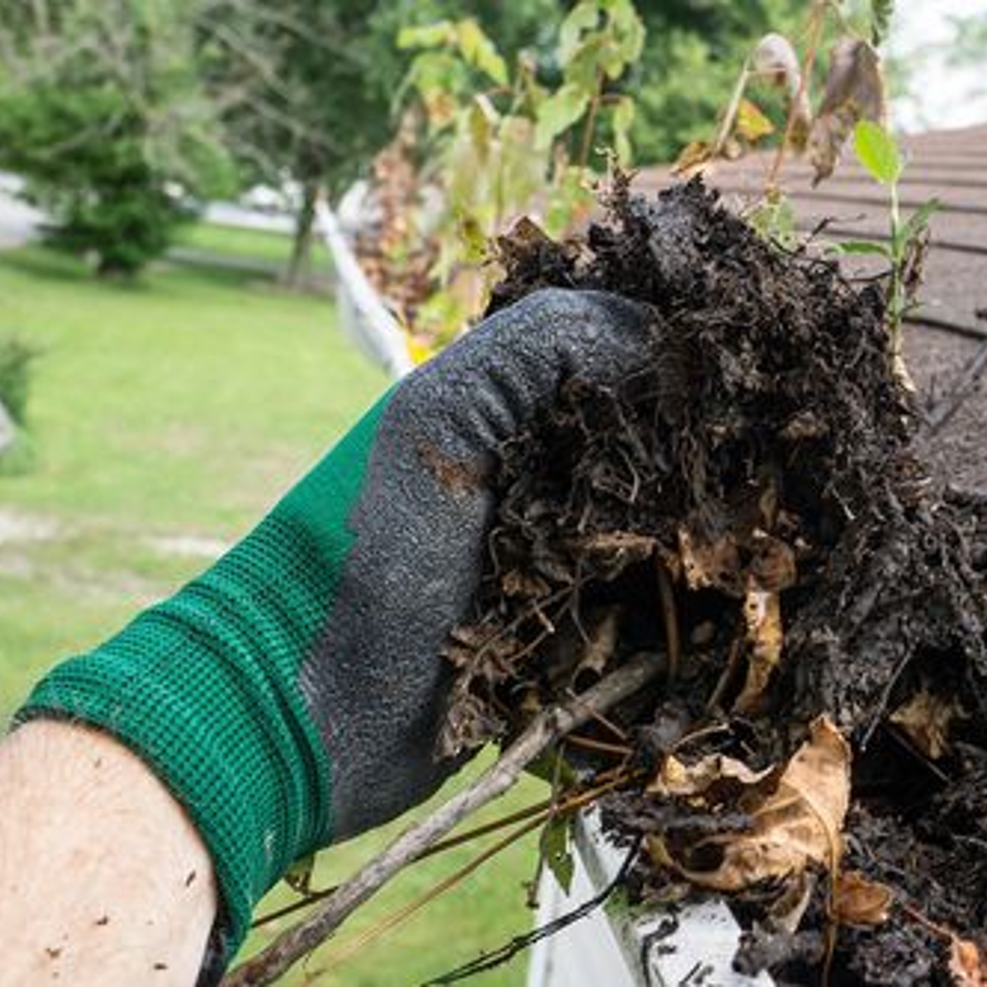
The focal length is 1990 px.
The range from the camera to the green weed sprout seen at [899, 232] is 61.2 cm.
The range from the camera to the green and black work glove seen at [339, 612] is 52.2 cm.
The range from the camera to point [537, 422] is 53.9 cm.
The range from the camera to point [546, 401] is 53.8 cm.
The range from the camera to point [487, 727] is 52.9 cm.
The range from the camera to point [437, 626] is 53.2 cm.
